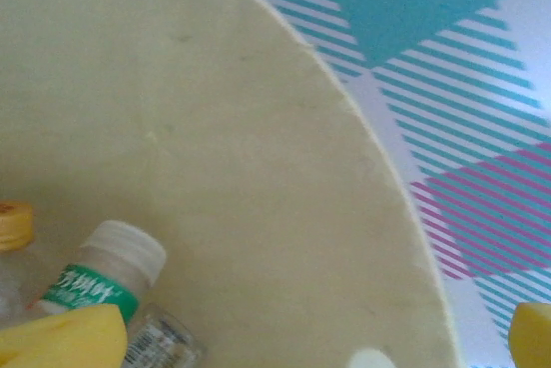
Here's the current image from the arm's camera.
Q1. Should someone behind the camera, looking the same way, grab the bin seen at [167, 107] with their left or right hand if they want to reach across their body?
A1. right

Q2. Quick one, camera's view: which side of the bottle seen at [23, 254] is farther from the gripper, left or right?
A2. left

